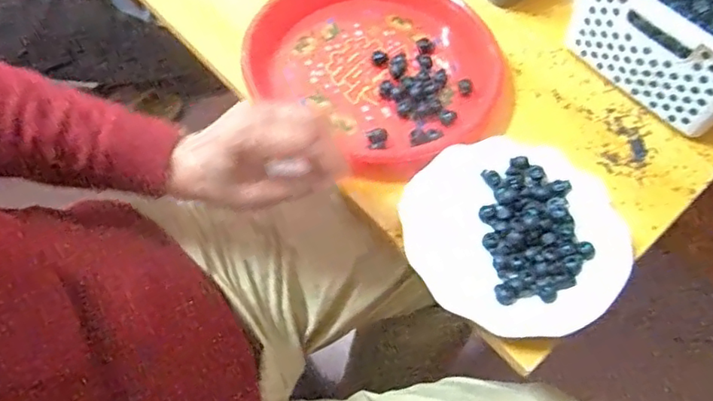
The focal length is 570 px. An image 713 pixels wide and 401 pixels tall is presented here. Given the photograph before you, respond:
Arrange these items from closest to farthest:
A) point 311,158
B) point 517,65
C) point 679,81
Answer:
1. point 311,158
2. point 679,81
3. point 517,65

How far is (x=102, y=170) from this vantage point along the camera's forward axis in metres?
0.417

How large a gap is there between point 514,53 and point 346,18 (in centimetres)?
18.7

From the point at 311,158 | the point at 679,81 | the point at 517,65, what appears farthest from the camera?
the point at 517,65

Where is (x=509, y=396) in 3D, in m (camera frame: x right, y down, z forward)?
(0.134, 0.172, 0.488)

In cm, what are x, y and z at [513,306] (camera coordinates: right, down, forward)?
(12.5, 8.5, 44.7)

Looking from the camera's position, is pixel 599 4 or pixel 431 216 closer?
pixel 431 216

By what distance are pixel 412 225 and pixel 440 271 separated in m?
0.046

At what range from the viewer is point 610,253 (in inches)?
18.34

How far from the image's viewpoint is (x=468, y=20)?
1.959 feet

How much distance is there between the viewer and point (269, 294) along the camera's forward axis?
517 mm

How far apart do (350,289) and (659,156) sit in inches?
12.98

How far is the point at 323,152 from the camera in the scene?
1.346 ft

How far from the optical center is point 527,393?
0.485 m

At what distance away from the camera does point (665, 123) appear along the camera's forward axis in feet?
1.877

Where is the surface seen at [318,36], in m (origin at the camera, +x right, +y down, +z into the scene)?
(-0.040, -0.175, 0.608)

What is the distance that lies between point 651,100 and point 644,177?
0.272ft

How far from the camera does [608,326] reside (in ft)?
3.294

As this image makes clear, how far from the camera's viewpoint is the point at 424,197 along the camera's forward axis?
0.492m

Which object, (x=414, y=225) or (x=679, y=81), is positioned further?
(x=679, y=81)

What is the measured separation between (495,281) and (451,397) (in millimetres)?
125

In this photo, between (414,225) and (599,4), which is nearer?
(414,225)

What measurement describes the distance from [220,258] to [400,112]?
0.717 feet
